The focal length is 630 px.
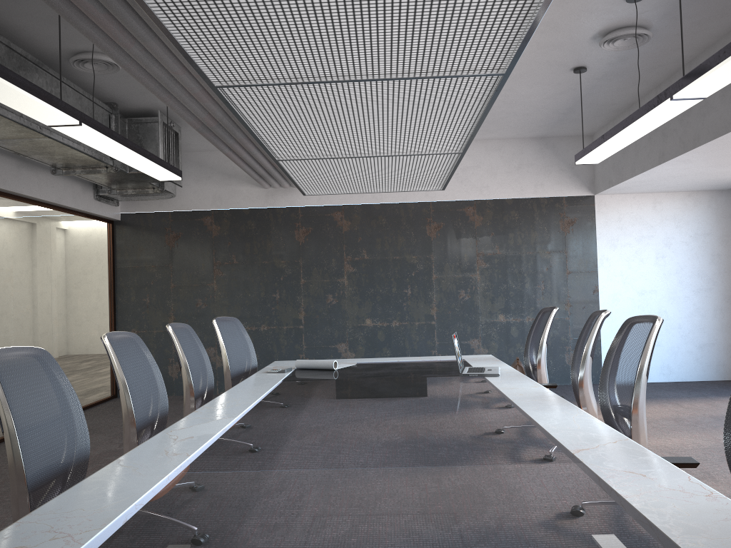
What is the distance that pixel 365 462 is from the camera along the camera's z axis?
218 centimetres

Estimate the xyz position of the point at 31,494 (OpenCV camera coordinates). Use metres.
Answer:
(-1.17, 0.77, 2.21)

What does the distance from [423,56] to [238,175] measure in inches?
252

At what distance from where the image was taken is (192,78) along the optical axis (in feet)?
14.1

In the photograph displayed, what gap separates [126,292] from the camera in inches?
344

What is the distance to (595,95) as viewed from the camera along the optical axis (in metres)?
6.75

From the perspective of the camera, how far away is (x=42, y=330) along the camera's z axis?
22.7ft

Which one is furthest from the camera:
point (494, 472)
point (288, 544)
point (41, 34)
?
point (41, 34)

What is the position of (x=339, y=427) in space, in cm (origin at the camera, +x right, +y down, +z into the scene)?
(-11, 67, 276)

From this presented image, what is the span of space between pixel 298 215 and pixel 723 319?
5878 mm

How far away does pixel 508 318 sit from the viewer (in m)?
8.55

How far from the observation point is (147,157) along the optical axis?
5.14 metres

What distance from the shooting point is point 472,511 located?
1.65 m

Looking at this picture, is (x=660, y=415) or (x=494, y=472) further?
(x=660, y=415)

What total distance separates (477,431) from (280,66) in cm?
175

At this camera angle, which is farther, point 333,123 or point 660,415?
point 660,415

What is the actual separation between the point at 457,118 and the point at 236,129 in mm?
2627

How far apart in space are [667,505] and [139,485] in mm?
1527

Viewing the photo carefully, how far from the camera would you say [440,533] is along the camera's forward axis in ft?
4.98

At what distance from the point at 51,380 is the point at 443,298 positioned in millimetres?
6500

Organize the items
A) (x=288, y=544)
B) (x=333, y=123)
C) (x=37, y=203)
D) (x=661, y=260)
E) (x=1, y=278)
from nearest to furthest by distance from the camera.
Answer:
(x=288, y=544), (x=333, y=123), (x=1, y=278), (x=37, y=203), (x=661, y=260)

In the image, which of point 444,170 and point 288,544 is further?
point 444,170

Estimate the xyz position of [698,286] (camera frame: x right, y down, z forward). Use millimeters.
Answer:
(4458, 167, 8475)
